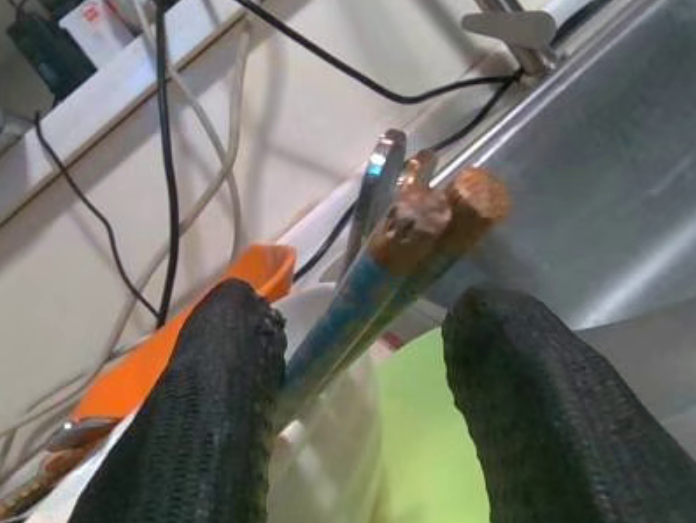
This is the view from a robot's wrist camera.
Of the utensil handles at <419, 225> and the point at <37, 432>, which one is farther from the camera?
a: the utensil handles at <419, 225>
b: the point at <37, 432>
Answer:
b
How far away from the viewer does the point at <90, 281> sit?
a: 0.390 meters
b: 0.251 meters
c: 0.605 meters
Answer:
c
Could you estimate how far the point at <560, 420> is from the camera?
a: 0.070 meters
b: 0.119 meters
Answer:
a
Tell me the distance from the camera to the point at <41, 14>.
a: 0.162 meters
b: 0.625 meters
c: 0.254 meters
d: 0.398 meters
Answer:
b
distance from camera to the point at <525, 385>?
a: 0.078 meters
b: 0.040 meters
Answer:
a
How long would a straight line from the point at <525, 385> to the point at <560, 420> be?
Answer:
0.008 meters.
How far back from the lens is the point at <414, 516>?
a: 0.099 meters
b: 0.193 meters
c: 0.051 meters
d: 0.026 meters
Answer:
b
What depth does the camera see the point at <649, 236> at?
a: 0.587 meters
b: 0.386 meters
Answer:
a
